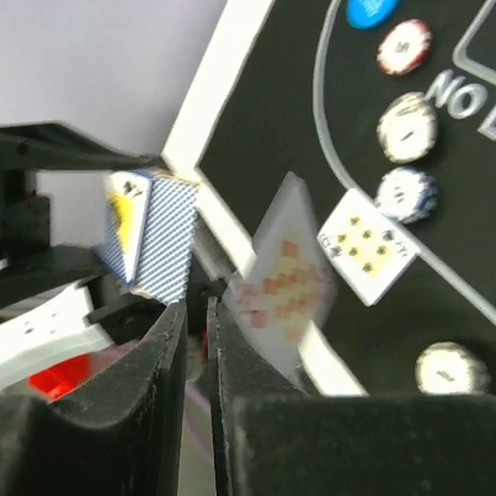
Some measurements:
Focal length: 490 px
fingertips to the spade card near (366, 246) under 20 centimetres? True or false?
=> false
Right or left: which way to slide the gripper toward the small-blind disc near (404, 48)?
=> Compared with the jaws, the small-blind disc near (404, 48) is off to the right.
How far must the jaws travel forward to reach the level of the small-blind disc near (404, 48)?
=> To be level with the small-blind disc near (404, 48), the gripper must still advance 28.7 centimetres.
